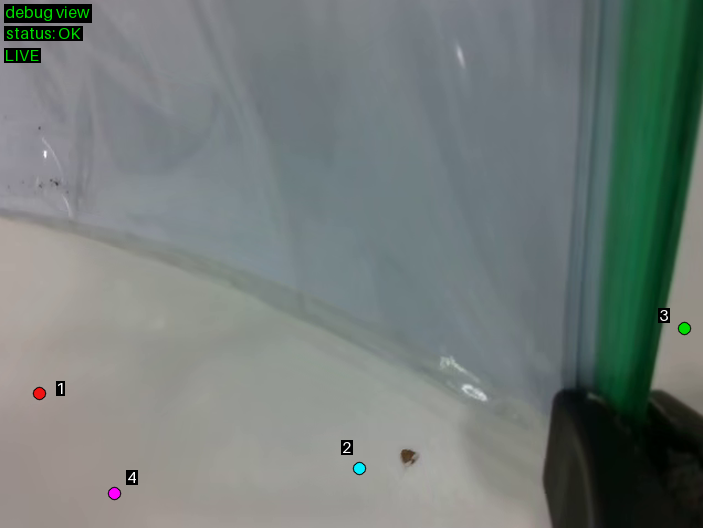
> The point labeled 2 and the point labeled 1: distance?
about 96 millimeters
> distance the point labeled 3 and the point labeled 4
about 155 millimeters
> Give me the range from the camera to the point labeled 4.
about 185 millimeters
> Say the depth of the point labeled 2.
about 175 millimeters
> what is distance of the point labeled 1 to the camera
about 195 millimeters
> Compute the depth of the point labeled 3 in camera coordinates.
about 166 millimeters
